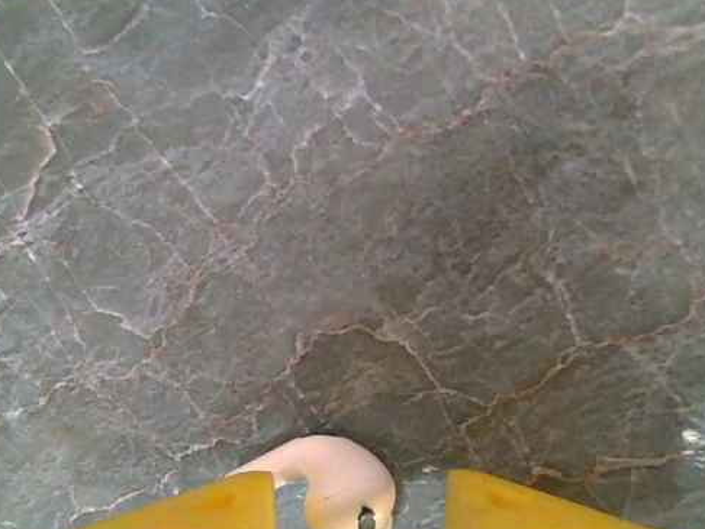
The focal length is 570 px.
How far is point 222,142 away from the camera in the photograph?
9.3 cm

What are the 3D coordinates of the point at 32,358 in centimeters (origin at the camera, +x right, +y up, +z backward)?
(-6.5, -1.9, -11.5)

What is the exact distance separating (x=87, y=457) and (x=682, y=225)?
117 millimetres

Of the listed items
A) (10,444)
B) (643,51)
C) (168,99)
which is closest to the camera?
(643,51)

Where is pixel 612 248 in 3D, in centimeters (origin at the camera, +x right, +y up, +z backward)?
(3.7, 0.2, -8.0)

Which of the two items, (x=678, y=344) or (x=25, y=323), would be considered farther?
(x=25, y=323)

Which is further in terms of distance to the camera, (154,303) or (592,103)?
(154,303)

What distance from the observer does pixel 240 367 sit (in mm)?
101

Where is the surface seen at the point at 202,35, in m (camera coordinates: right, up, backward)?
(-0.024, 0.036, -0.090)

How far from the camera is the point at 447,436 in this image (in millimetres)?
93

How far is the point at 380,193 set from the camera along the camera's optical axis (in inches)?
3.44

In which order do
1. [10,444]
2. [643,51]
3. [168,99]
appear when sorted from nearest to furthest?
[643,51] < [168,99] < [10,444]

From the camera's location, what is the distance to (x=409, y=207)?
3.41 inches

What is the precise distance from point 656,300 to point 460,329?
2.8 cm

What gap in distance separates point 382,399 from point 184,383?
0.124 ft

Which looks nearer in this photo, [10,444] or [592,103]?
[592,103]

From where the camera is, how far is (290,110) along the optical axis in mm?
89

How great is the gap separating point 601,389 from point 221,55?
0.078 meters

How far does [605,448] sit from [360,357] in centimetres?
4.1

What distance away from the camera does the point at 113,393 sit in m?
0.111

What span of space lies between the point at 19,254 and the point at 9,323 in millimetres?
16

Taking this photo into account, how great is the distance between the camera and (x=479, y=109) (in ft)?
0.266

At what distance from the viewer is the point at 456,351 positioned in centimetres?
8.9
